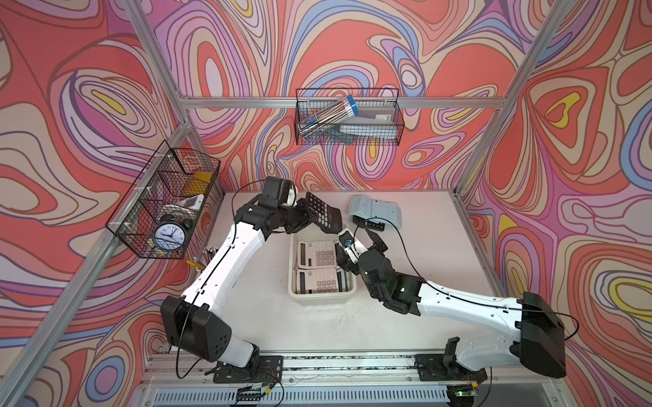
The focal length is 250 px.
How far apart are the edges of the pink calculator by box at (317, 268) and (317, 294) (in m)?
0.094
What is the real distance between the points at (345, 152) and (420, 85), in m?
0.383
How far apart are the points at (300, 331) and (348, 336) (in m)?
0.159
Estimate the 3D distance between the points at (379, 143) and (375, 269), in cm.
70.0
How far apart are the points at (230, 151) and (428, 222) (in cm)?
92.9
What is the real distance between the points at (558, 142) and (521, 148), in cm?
14.5
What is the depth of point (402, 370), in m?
0.760
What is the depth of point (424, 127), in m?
1.018
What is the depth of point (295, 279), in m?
0.872
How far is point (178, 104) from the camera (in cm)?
89.4
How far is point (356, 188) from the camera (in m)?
1.265
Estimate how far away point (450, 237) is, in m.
1.071
